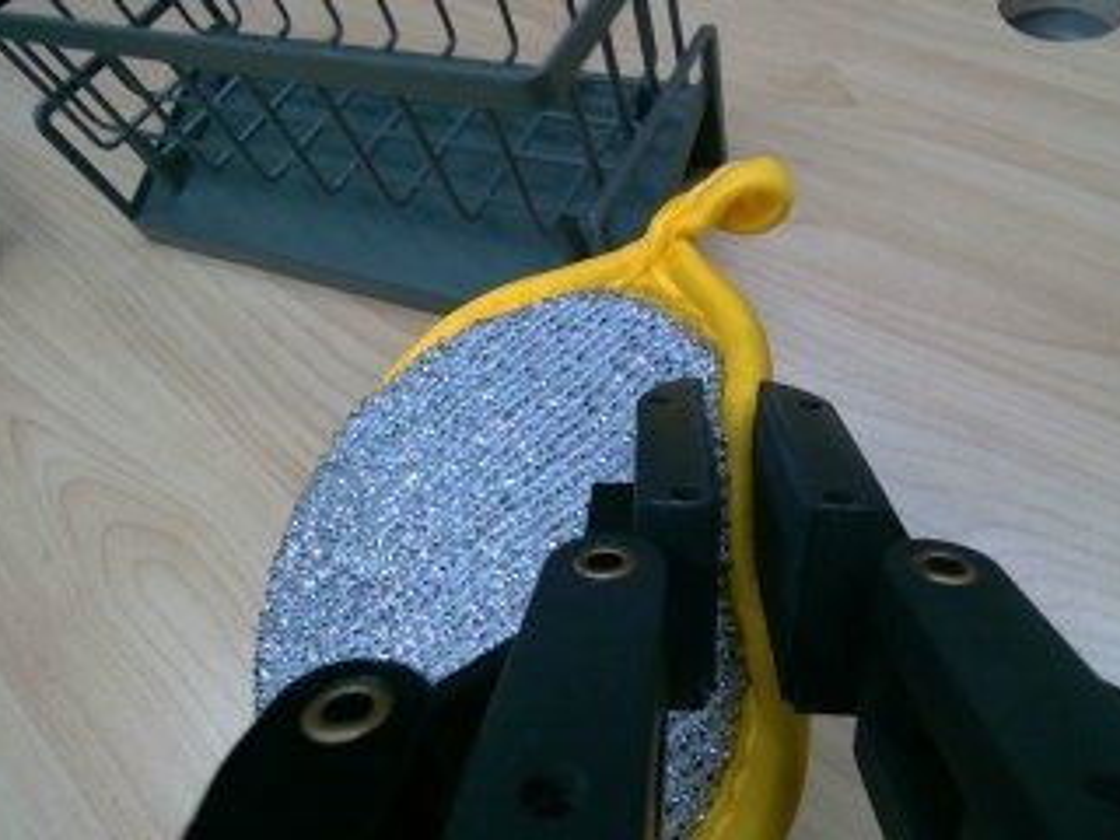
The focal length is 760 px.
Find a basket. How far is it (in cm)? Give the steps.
Position in the image: (386, 138)
Edges: (64, 155), (722, 155)
Size in pixels = 722 - 64 = 658 px
Physical size ≈ 24.8 cm
Distance from the camera = focal length * physical size / size in pixels = 760 * 24.8 / 658 = 28.6 cm
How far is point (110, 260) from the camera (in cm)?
32.2
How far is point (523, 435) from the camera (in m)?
0.118
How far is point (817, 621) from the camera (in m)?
0.080
